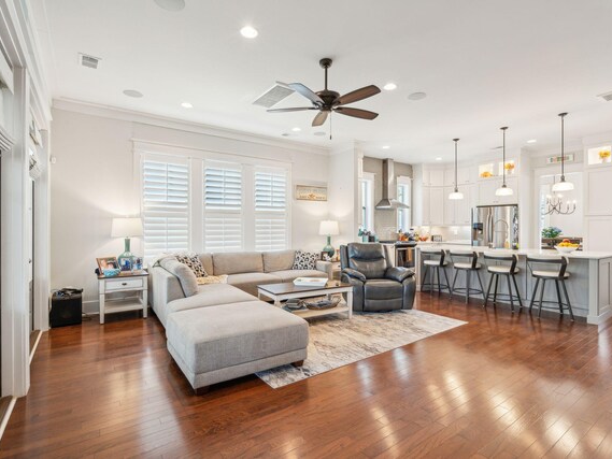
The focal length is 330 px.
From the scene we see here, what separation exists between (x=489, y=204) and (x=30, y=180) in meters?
8.63

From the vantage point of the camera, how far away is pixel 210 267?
18.2 ft

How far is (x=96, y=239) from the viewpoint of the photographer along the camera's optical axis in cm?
491

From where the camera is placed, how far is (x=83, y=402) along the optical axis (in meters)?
2.47

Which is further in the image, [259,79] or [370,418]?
[259,79]

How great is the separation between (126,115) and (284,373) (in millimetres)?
4558

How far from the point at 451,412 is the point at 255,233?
15.5ft

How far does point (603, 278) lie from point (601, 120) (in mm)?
2694

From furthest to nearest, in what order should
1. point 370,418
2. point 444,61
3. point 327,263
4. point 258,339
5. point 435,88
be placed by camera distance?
1. point 327,263
2. point 435,88
3. point 444,61
4. point 258,339
5. point 370,418

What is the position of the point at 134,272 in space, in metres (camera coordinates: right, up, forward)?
(-2.47, -0.62, 4.75)

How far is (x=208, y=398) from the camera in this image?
2.54 meters

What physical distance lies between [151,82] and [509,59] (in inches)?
161

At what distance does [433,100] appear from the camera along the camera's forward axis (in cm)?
462

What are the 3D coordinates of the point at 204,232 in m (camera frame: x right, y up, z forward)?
(-1.80, -0.06, 5.86)

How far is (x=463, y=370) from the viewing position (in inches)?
119

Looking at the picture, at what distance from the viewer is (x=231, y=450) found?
1938mm

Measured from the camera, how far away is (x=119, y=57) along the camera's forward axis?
3485 millimetres

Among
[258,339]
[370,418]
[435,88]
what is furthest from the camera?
[435,88]

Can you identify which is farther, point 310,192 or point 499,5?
point 310,192

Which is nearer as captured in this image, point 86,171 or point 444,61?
point 444,61

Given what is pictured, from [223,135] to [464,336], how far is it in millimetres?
5006

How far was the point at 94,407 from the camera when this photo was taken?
2.39 meters

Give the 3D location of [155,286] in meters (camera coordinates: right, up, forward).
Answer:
(-2.09, -0.79, 4.56)
